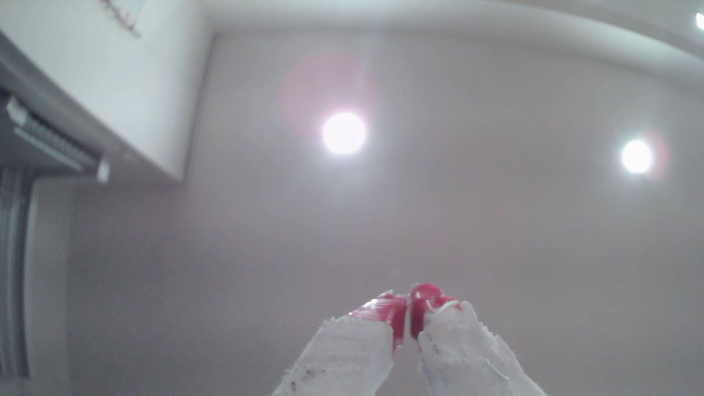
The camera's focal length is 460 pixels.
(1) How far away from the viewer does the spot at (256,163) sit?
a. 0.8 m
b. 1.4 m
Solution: b
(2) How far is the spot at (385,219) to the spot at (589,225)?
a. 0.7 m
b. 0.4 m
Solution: a
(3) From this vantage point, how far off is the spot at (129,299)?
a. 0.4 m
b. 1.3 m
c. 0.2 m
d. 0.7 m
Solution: b
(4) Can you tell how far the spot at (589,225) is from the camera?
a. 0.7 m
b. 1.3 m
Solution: b
